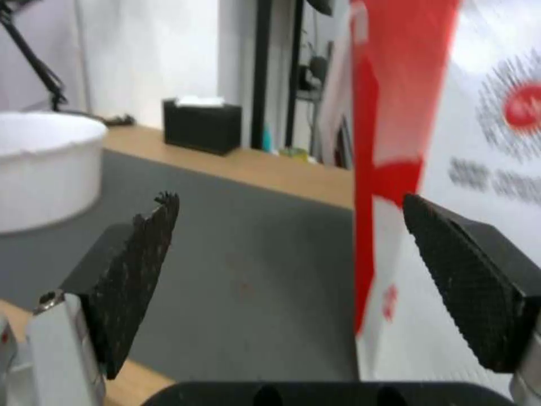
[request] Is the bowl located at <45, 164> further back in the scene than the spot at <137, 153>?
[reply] Nope
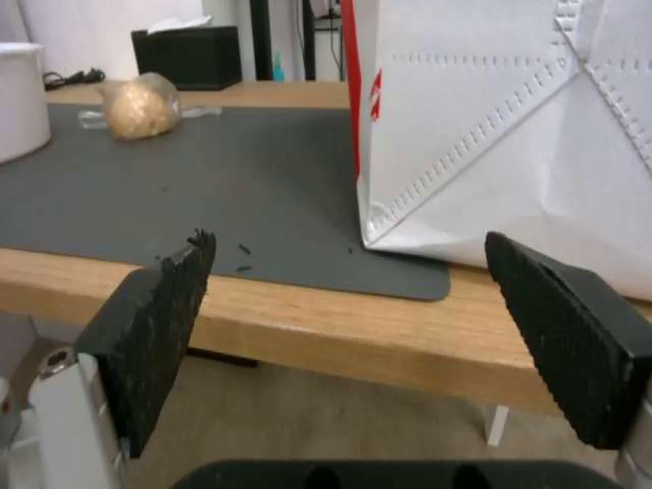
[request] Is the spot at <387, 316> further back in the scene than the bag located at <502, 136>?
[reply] Yep
